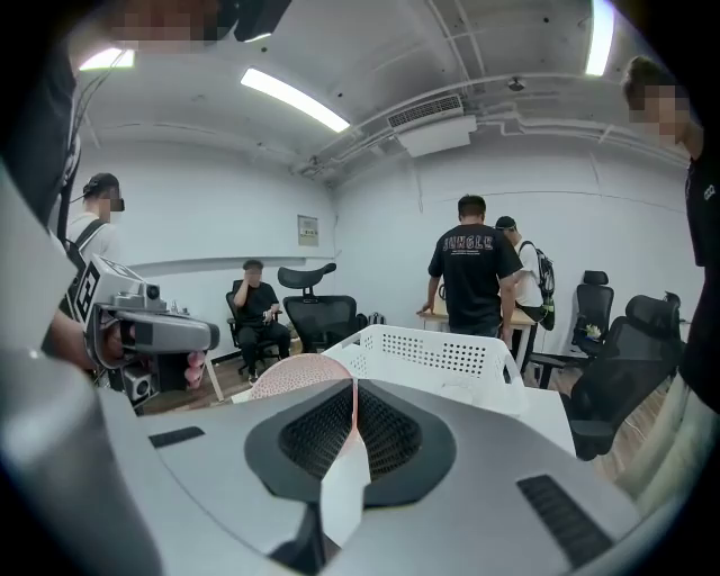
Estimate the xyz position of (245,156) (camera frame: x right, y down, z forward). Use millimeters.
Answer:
(-1698, -2153, 1930)

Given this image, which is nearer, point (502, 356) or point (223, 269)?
point (502, 356)

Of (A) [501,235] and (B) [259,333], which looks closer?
(A) [501,235]

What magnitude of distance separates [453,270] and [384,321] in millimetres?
2104

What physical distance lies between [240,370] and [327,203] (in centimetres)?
332.6

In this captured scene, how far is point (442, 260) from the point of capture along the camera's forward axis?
1.053m

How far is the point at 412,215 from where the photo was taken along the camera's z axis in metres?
2.470

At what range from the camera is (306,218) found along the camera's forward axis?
2924 mm

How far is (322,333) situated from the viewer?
119.5 cm

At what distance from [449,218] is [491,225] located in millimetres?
582

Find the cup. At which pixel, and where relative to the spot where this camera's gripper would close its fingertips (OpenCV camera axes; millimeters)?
(456, 390), offset (269, 195, 268)

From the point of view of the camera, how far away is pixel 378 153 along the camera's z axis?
2368mm

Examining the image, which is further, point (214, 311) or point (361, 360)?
point (214, 311)

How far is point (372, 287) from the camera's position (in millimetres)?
3103

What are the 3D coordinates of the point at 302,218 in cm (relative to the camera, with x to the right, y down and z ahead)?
(-97.0, -139.7, 285.5)

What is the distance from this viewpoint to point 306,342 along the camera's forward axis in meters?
1.237

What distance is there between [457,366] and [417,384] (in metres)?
0.129

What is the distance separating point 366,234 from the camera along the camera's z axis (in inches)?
119.61
